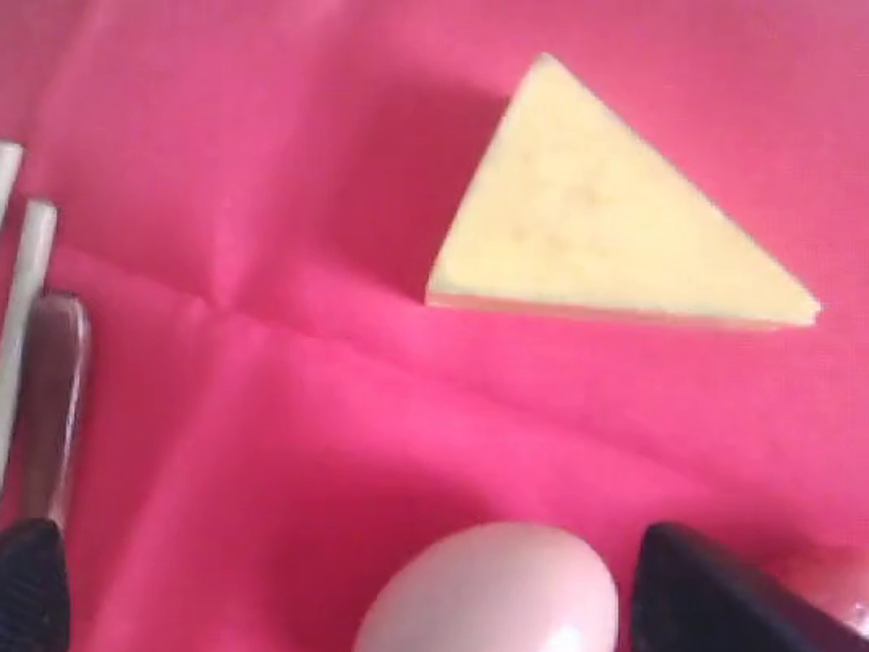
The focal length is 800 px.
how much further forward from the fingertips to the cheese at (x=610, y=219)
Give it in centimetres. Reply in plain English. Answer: The approach depth from the fingertips to the cheese at (x=610, y=219) is about 4.2 centimetres.
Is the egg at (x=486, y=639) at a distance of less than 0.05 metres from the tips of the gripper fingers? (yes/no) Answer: yes
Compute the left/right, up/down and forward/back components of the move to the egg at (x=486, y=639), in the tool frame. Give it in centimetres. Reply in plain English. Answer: The TCP reaches the egg at (x=486, y=639) after a tool-frame translation of 2.3 centimetres to the right, 2.4 centimetres down and 1.5 centimetres forward.
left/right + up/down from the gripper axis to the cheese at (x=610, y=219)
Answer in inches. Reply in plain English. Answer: In the gripper's own frame, pointing the fingers straight at the cheese at (x=610, y=219) calls for a shift of 1.8 inches to the right and 1.8 inches up.
